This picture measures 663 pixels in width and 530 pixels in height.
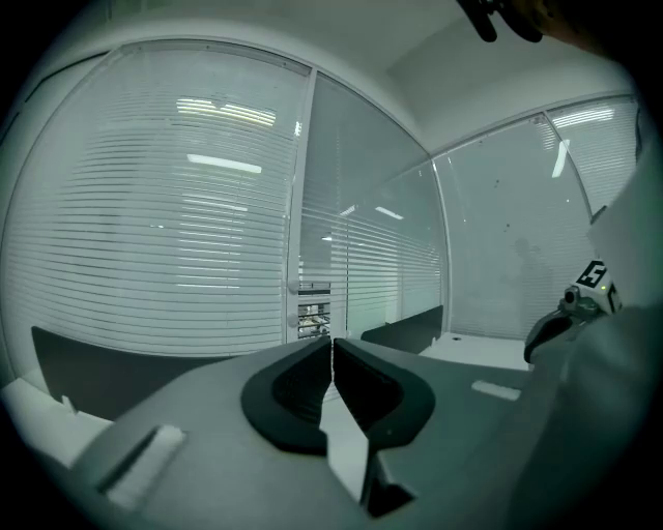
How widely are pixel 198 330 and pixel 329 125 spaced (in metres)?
0.902

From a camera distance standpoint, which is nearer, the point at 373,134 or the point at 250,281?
the point at 250,281

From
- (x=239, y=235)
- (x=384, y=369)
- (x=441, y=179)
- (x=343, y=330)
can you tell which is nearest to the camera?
(x=384, y=369)

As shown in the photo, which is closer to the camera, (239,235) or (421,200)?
(239,235)

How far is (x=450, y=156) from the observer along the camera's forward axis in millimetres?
1072

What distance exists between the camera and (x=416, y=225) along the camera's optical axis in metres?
0.892

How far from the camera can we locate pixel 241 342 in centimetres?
34.0

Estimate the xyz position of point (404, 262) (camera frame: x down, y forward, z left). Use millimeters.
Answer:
(3, 776, -383)

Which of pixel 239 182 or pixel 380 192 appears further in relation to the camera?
pixel 380 192

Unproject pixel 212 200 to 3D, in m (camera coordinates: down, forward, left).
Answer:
(-0.160, 0.333, 0.305)

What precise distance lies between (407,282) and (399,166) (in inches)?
28.57

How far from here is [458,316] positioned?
3.332 feet

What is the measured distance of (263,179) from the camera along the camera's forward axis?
1.349 feet

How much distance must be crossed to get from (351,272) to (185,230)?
52.3 centimetres

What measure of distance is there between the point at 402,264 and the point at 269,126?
828mm

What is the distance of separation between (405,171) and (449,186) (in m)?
0.594

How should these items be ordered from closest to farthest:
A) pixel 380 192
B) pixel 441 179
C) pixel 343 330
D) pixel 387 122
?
pixel 343 330, pixel 380 192, pixel 387 122, pixel 441 179

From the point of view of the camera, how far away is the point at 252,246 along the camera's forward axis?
0.384m

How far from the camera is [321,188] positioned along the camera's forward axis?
53.4 cm

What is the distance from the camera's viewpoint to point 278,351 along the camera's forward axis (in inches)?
3.33

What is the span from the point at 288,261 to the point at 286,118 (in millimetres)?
550

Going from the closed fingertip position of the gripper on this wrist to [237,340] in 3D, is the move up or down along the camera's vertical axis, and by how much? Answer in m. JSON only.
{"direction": "down", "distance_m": 0.144}

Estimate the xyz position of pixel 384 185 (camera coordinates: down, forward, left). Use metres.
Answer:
(-0.397, 0.744, -0.278)

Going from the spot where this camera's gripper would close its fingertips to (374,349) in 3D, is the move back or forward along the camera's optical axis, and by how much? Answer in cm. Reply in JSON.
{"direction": "back", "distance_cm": 2.1}

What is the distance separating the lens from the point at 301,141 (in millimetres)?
486

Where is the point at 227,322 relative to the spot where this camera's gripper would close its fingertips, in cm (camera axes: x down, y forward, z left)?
(9.5, 21.9, 26.2)

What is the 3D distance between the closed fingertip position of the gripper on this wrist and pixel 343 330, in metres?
0.461
